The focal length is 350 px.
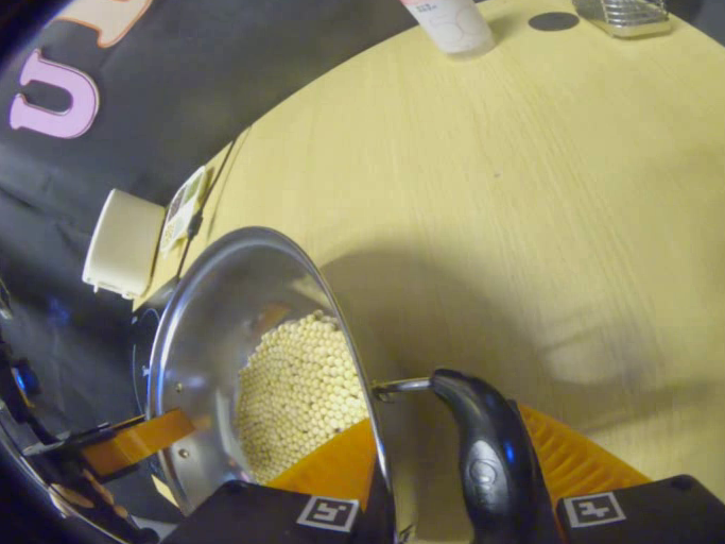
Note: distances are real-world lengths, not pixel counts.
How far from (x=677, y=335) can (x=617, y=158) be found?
12.6cm

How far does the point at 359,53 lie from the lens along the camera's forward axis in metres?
0.42

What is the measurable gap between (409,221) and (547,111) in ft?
0.46

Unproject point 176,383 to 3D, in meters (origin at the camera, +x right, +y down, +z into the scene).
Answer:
(-0.183, 0.112, 0.272)

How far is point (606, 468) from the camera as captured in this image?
0.07 meters

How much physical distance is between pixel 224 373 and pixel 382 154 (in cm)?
26.3

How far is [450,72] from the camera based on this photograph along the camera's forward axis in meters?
0.28

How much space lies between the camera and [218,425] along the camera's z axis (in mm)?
270

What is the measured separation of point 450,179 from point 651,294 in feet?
0.53

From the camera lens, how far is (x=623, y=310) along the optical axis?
0.434ft

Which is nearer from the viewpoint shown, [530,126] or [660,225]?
[660,225]

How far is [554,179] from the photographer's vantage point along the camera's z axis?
0.18 metres

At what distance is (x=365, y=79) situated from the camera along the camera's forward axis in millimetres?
372

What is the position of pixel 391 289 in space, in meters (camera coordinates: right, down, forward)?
(0.020, 0.014, 0.233)

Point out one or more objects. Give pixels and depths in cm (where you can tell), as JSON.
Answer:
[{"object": "pot", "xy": [241, 309], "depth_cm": 26.4}, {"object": "toaster", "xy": [120, 243]}]

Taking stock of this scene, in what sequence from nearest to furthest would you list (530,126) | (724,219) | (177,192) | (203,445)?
(724,219) < (530,126) < (203,445) < (177,192)

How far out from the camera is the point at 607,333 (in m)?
0.14

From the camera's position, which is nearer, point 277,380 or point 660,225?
point 660,225
